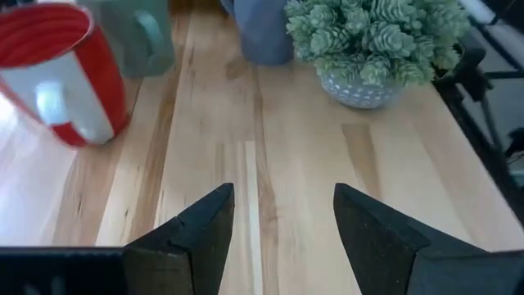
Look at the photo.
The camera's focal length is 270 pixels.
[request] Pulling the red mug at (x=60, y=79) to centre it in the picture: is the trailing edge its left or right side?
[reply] left
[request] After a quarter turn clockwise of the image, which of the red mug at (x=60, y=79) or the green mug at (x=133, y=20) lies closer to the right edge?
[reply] the green mug
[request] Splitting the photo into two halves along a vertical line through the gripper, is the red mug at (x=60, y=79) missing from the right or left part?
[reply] right
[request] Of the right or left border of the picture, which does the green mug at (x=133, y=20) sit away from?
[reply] right
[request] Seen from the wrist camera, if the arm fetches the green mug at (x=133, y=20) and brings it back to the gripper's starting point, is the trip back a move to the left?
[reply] no
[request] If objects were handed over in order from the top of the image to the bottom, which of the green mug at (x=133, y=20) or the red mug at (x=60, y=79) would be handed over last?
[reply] the red mug
